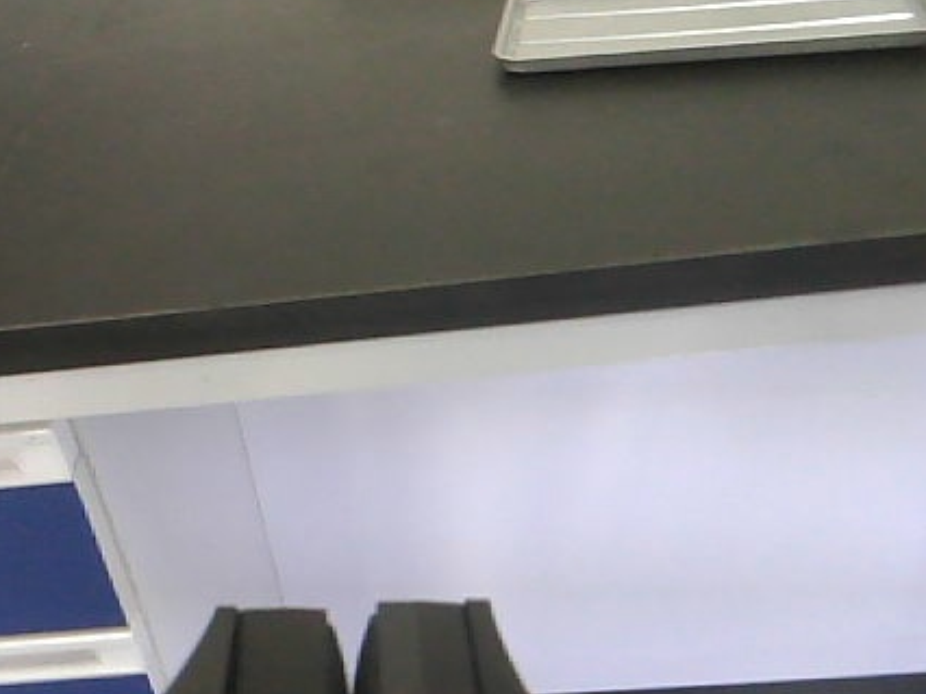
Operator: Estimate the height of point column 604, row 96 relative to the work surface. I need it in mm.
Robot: It's 0 millimetres up.
